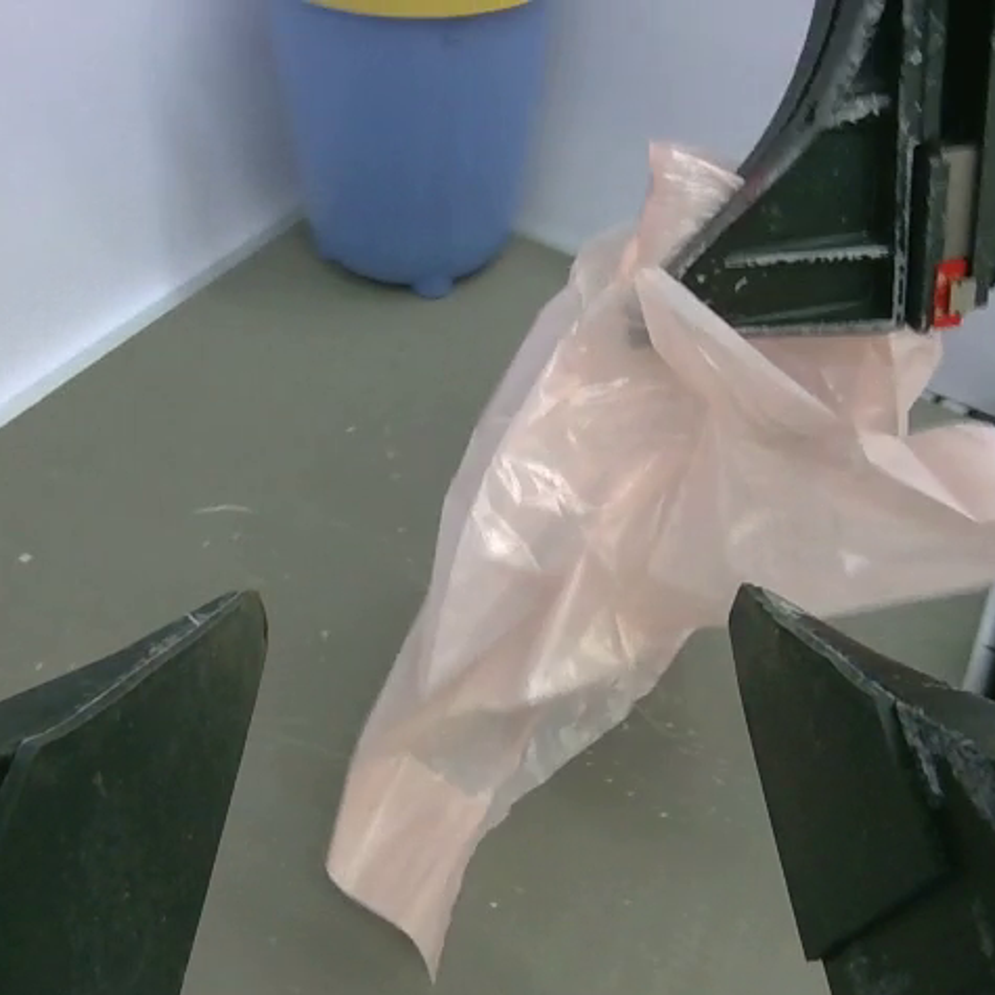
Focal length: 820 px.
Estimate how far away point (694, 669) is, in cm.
53.9
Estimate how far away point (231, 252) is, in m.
0.803
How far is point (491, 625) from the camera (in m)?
0.277
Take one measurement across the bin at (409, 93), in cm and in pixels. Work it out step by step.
Actual size ≈ 19.7 cm
Edge pixels: (294, 148), (526, 148)
Size in pixels = 526 − 294 = 232 px
